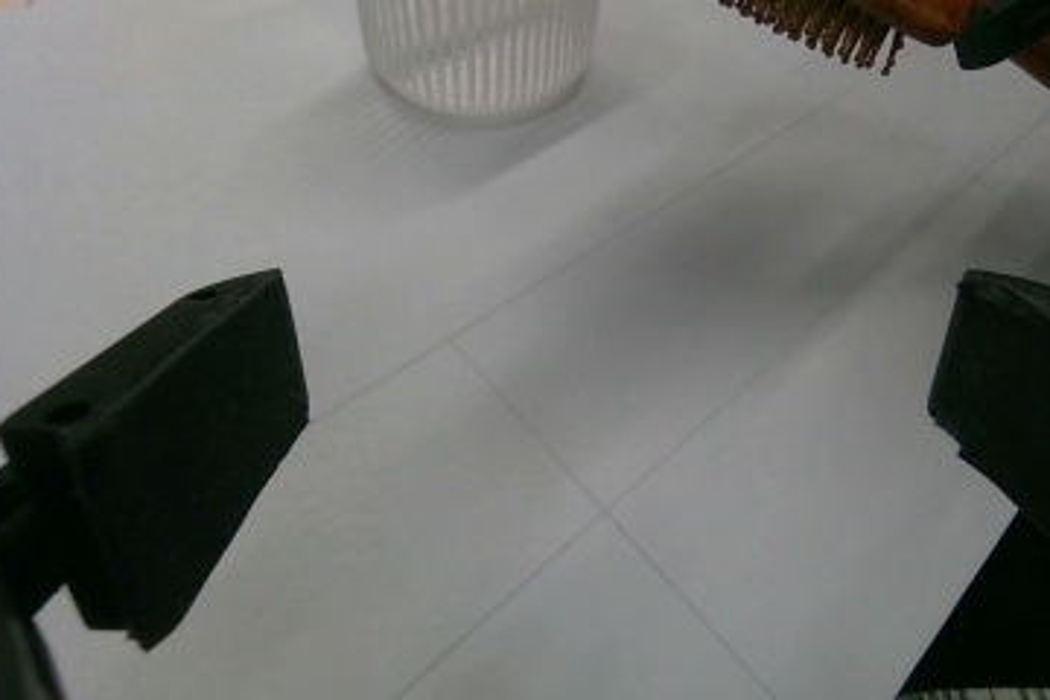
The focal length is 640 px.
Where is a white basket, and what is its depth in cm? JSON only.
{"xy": [485, 59], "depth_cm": 29.6}
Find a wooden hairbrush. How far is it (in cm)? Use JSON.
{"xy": [847, 27], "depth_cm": 22.0}
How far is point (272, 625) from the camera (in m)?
0.19
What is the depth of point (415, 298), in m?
0.26
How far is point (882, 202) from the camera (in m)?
0.34
